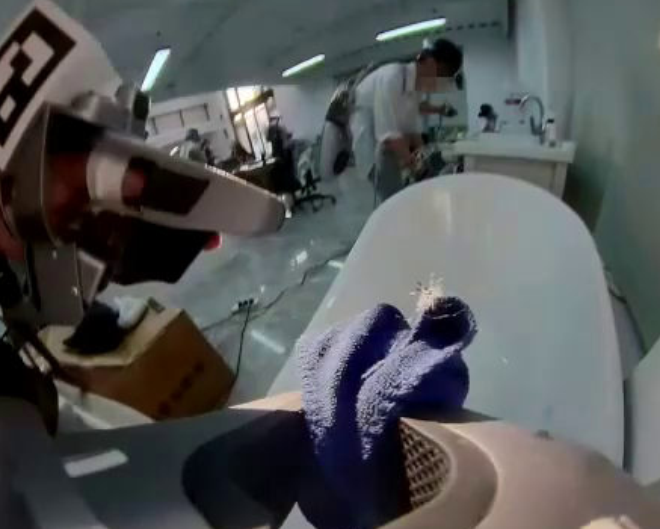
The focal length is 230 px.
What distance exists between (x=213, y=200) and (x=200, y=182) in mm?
12

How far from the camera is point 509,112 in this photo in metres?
1.75

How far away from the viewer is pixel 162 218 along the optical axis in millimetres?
103

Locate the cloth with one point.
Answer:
[372, 396]

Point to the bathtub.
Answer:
(499,292)

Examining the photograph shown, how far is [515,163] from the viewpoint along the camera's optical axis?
2.440 feet

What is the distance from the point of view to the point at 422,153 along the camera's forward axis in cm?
113.1

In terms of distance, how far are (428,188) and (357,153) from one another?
654mm

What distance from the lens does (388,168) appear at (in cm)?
122.6

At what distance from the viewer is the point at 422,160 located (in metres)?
1.13

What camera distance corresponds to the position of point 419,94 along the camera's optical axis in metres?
1.04

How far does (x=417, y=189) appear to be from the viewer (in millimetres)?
830

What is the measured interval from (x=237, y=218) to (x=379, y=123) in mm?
1258

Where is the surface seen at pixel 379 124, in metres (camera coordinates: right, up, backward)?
(0.254, 0.750, -1.104)

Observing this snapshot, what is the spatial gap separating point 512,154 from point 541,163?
0.428 ft

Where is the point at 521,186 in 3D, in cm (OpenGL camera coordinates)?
(64.5, 27.8, -61.0)
